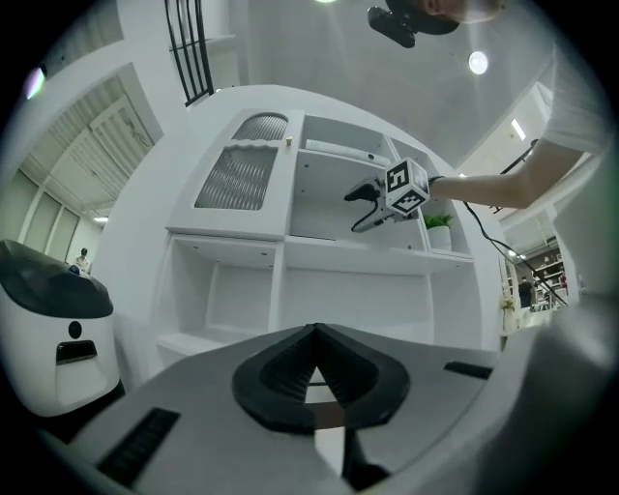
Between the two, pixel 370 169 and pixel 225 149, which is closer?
pixel 225 149

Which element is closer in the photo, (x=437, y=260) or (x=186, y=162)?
(x=437, y=260)

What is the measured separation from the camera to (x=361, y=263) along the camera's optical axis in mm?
433

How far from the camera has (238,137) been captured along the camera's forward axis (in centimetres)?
40.0

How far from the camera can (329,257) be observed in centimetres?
39.3

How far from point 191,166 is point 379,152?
1011mm

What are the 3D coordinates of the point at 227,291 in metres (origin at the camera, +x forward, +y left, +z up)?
(0.455, 0.289, -0.144)

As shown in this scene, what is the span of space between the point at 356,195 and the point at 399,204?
0.15m

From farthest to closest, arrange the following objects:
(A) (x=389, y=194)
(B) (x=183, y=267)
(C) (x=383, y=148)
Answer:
1. (C) (x=383, y=148)
2. (B) (x=183, y=267)
3. (A) (x=389, y=194)

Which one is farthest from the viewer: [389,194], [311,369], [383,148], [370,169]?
[383,148]

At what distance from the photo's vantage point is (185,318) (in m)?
0.30

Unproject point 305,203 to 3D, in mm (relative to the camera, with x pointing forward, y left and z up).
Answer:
(623, 27, 204)

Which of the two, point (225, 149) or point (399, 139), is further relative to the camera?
point (399, 139)

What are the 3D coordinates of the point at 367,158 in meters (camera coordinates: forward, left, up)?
(0.449, -0.197, 0.326)

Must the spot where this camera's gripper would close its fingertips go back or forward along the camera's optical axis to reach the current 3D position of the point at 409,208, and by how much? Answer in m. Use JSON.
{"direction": "forward", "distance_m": 0.149}

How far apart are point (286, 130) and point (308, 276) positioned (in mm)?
537

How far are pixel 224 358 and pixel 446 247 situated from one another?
625 mm

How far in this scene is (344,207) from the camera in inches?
25.53

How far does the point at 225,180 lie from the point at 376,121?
5.735ft

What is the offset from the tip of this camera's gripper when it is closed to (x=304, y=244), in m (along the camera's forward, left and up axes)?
(0.202, 0.023, 0.066)

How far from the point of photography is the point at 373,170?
18.09 inches

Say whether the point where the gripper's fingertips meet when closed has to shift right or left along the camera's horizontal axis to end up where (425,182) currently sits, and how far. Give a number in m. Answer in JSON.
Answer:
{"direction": "right", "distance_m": 0.212}

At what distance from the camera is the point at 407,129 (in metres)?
2.72

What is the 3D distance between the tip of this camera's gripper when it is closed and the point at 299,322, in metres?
0.41

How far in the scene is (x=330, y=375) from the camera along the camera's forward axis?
0.09 meters

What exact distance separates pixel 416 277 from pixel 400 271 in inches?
6.48

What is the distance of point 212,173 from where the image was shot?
0.33 m
